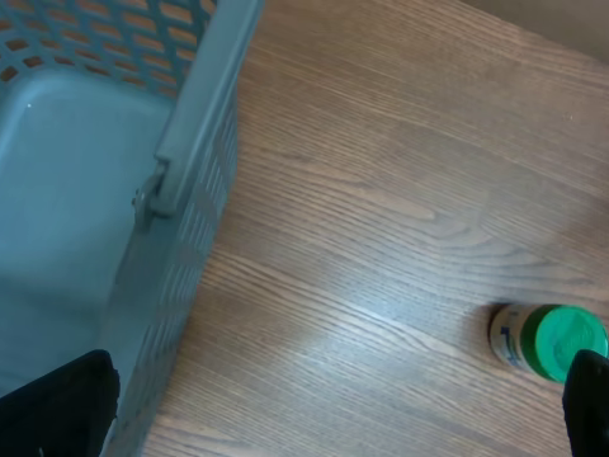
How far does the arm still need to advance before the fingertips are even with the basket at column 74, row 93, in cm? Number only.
36.9
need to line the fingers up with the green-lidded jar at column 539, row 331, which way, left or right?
right
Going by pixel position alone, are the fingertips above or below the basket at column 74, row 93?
Below
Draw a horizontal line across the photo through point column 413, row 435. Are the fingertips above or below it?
Above
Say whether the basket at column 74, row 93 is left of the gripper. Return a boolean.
True
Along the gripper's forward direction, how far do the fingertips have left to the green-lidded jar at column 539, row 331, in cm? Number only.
15.7
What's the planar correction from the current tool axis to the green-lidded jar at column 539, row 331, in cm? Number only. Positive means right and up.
15.5, -12.0
